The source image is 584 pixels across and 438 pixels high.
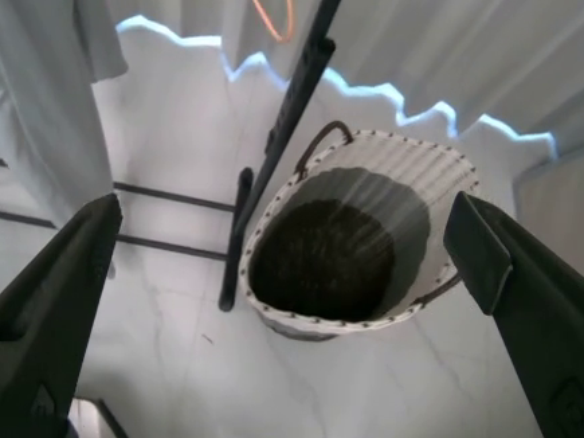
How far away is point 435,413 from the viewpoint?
3.756ft

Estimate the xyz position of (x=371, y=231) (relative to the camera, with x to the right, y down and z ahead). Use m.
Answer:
(0.202, 0.033, 1.149)

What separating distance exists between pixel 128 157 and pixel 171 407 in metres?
0.66

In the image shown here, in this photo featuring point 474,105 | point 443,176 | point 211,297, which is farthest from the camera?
point 474,105

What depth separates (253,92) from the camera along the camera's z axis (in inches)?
53.18

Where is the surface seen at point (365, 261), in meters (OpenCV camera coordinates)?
(0.194, 0.112, 1.180)

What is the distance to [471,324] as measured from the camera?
1264 millimetres

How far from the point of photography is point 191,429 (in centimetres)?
98.4

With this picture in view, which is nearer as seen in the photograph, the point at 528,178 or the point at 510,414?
the point at 510,414

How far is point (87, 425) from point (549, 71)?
4.660 feet

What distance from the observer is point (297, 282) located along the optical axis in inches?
45.07

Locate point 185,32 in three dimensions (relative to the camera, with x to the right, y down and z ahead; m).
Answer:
(-0.333, -0.584, 1.329)

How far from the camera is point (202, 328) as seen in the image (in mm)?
1068

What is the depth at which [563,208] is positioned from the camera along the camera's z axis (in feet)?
4.32

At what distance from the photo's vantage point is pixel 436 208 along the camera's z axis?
0.98 meters

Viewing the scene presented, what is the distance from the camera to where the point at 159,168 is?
1.18 meters

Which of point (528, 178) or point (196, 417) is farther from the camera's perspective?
point (528, 178)

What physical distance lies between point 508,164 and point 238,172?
36.36 inches

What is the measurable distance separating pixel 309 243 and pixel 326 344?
10.49 inches

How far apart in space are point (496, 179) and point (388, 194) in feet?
2.07

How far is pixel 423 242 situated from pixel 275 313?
0.42 m

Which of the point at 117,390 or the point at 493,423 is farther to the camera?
the point at 493,423

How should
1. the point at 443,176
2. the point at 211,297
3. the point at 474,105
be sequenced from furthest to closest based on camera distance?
the point at 474,105 > the point at 211,297 > the point at 443,176
